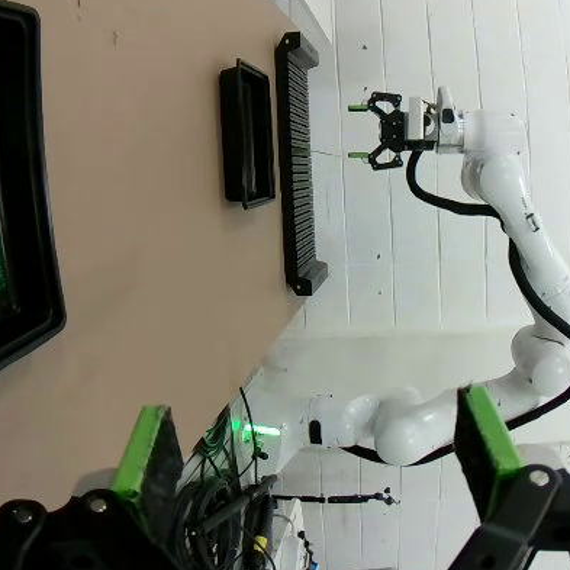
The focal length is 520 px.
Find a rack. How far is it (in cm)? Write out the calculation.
Location: (299, 166)
Edges: (293, 32), (307, 296)
Size in pixels = √((307 - 293)² + (296 - 32)²) = 264 px
True size ≈ 47.3 cm
Distance = focal length · true size / size in pixels = 520 · 47.3 / 264 = 93.2 cm
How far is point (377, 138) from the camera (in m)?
2.052
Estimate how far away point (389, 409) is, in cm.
103.8
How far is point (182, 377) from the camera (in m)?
0.499
